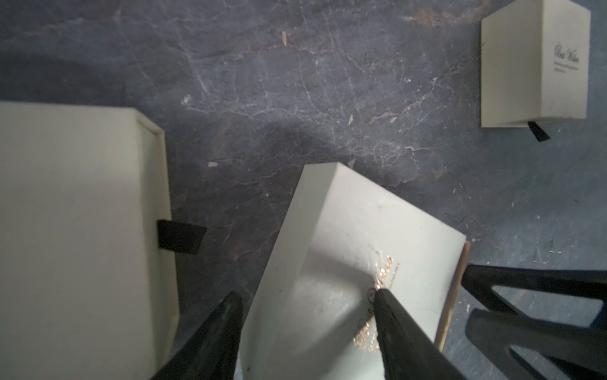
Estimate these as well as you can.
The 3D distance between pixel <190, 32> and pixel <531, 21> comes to 21 cm.
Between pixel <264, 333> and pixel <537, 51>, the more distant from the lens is pixel <537, 51>.
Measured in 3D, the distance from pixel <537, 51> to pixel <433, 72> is 7 cm.
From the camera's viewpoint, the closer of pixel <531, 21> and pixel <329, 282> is pixel <329, 282>.
